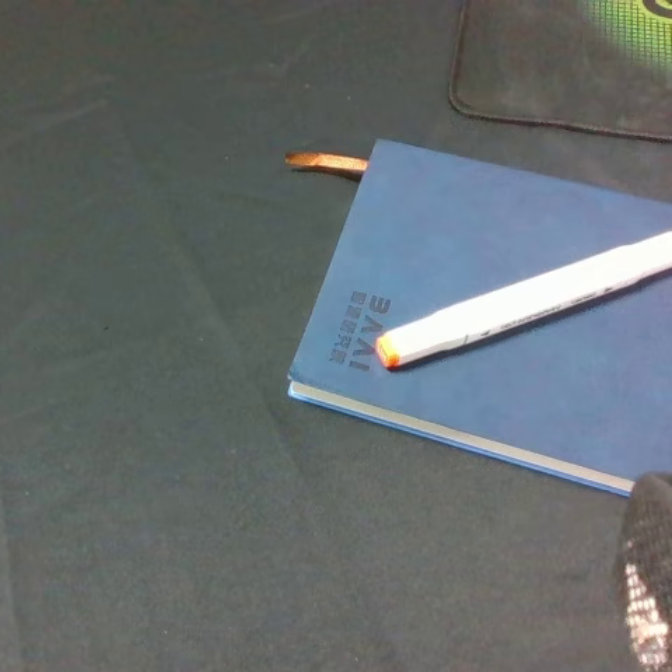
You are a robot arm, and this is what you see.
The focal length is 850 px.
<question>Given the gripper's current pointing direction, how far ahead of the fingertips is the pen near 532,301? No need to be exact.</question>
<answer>0.26 meters more.</answer>
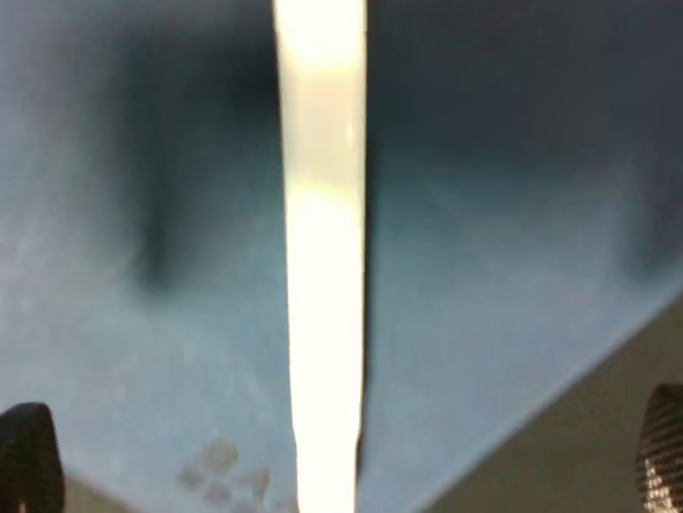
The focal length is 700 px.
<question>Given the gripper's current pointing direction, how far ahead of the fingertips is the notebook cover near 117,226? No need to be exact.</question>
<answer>0.04 meters more.</answer>
